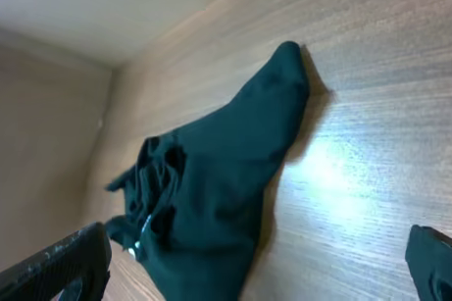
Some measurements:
Prompt: Could you estimate how far the garment at [209, 192] is from the fingertips of the gripper?
Response: About 0.32 m

